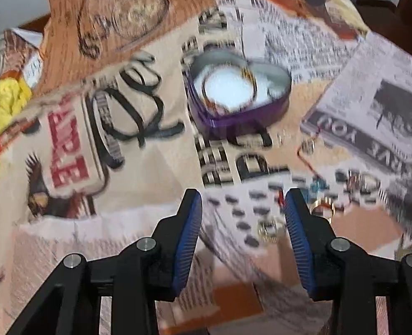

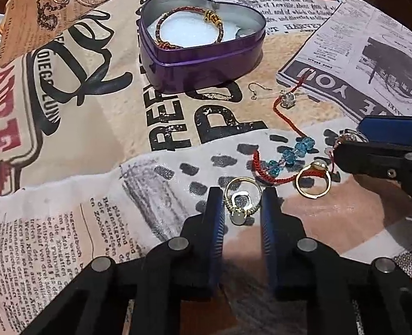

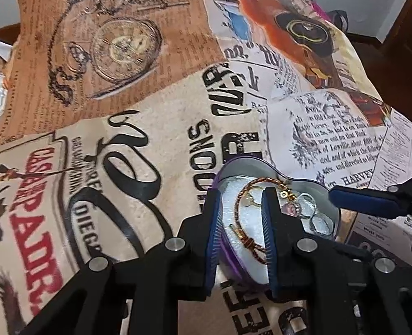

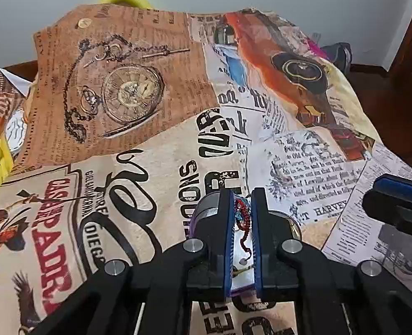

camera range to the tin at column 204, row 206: 9.2 in.
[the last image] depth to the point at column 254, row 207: 4.1 in.
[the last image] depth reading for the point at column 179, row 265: 3.0 in.
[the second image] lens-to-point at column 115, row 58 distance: 7.5 in.
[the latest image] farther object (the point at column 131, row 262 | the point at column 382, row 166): The point at column 382, row 166.
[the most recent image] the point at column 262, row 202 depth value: 4.2 in.
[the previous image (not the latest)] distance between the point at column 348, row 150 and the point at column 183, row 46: 11.6 in.
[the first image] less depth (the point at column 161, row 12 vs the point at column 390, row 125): The point at column 390, row 125.
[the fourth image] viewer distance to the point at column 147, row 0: 43.2 in.
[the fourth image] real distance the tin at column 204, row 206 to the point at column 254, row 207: 5.2 in.
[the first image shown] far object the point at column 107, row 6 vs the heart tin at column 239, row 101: The point at column 107, row 6.
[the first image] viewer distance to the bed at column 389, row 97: 9.2 in.
